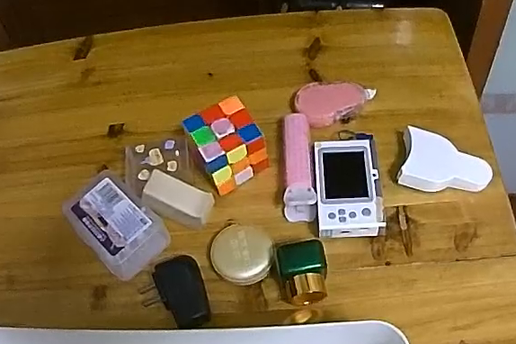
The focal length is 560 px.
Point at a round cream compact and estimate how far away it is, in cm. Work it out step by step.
Pixel: (242, 254)
Endpoints: (208, 249), (272, 261)
Apparent size = sqrt((272 - 208)**2 + (261 - 249)**2) = 65 px
Physical size ~ 5.5 cm
Depth = focal length * physical size / apparent size = 560 * 5.5 / 65 = 47.4 cm
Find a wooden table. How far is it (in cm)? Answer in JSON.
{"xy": [20, 123], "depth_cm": 55.0}
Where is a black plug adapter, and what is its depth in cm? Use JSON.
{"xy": [183, 292], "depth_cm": 43.2}
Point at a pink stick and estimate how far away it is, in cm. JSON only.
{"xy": [296, 164], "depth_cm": 48.8}
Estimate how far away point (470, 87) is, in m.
0.566
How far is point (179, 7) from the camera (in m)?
1.480
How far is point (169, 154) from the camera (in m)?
0.491
